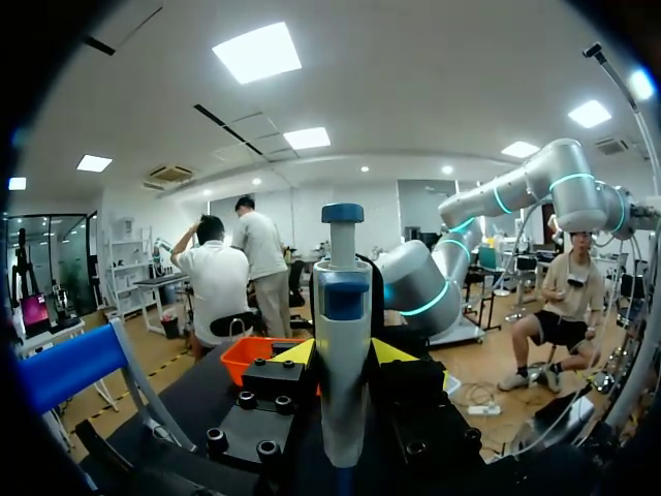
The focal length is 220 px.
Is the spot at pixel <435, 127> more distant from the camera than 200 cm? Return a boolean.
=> True
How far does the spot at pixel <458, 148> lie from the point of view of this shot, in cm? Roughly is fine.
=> The depth is 316 cm.
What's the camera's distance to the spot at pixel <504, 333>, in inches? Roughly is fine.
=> 76 in, roughly.
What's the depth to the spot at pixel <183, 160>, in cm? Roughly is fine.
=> The depth is 265 cm.
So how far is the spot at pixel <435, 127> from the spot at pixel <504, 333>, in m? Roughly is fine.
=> The distance is about 2.86 m.
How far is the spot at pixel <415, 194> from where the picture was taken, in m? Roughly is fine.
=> It's about 5.19 m away.
